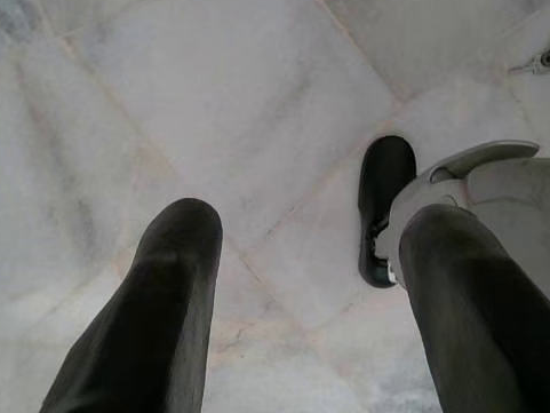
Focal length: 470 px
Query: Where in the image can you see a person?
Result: No person visible.
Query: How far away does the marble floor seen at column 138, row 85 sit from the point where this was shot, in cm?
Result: 63.0
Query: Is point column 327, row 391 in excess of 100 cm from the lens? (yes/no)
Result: No.
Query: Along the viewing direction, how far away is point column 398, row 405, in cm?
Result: 65.3
